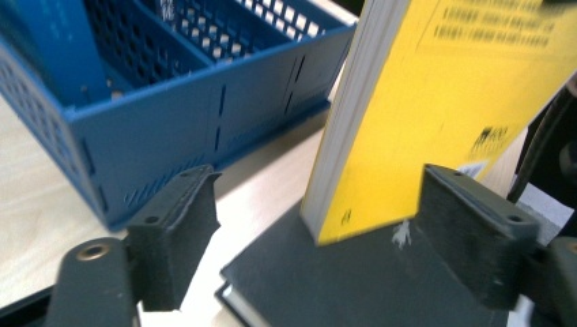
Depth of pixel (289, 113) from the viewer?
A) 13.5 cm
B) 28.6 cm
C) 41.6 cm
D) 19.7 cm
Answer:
B
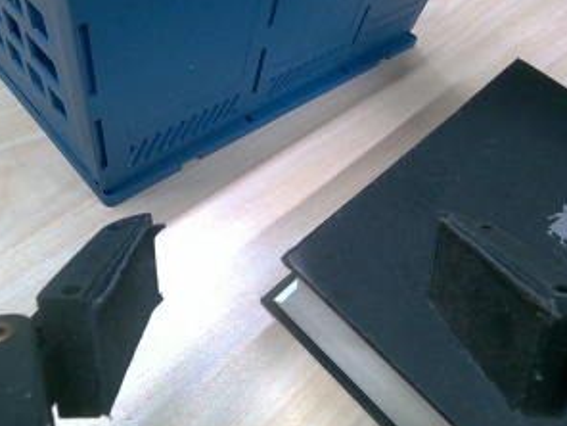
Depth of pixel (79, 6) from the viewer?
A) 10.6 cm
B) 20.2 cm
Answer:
A
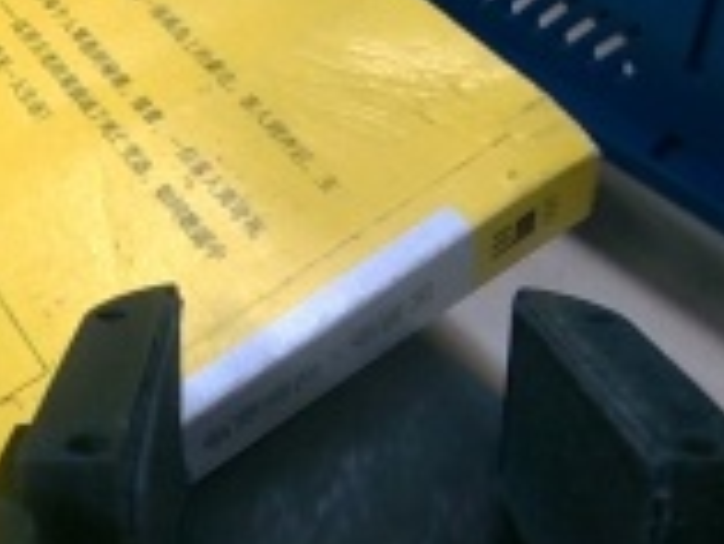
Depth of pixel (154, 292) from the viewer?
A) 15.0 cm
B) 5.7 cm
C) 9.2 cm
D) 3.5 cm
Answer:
C
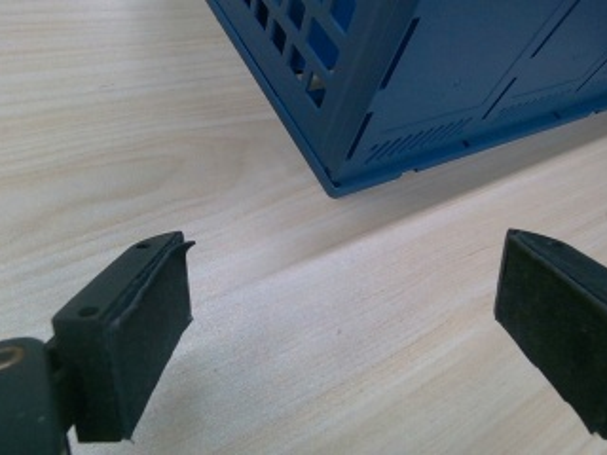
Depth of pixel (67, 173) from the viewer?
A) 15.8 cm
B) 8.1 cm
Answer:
A
